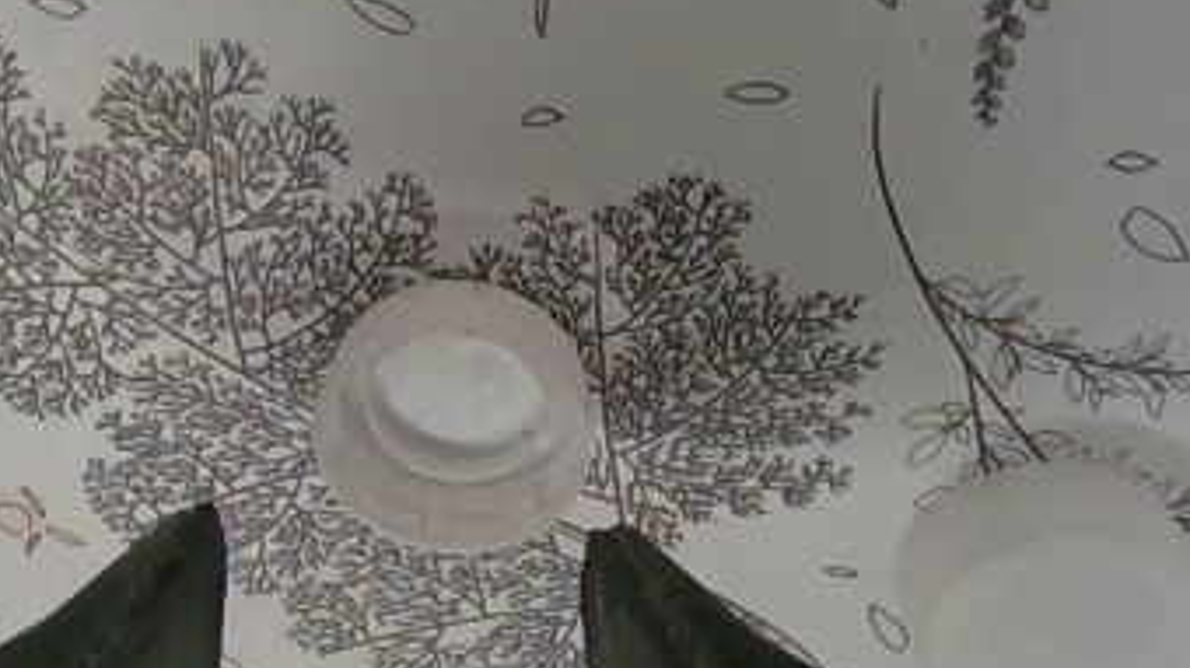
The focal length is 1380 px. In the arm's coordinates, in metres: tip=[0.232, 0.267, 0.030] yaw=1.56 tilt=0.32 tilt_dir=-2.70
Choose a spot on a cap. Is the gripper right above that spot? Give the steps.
Cap: at (453, 403)
Where the gripper would land: (419, 468)
Offset right in the picture ≈ 0.004 m
Offset up in the picture ≈ 0.008 m
Picture right, in the arm's axes = (cos(yaw), sin(yaw)) = (cos(1.56), sin(1.56)) = (0.011, 1.000)
Picture up, in the arm's axes = (-sin(yaw), cos(yaw)) = (-1.000, 0.011)
Move = offset right * picture right + offset up * picture up = 0.004 * (0.011, 1.000) + 0.008 * (-1.000, 0.011) = (-0.008, 0.004) m
New position = tip + move = (0.232, 0.267) + (-0.008, 0.004) = (0.224, 0.271) m
Length of the move = sqrt((-0.008)^2 + 0.004^2) = 0.009 m
Lined up (within 0.02 m)? 0.009 < 0.02, so yes
